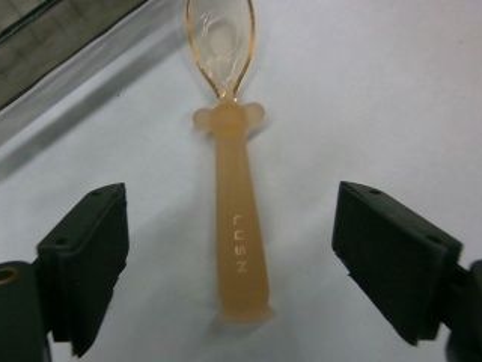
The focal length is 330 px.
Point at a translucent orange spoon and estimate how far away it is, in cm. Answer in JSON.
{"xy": [220, 18], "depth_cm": 14.1}
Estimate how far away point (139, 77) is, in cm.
13.8
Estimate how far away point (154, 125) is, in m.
0.14
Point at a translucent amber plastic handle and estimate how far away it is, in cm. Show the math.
Location: (226, 119)
Edge pixels: (228, 101), (239, 321)
Span in the image = √((239 − 228)² + (321 − 101)²) = 220 px
Physical span ≈ 8.1 cm
Distance from the camera = focal length × physical span ÷ span in the image = 330 × 8.1 ÷ 220 = 12.2 cm
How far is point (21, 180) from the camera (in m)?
0.13
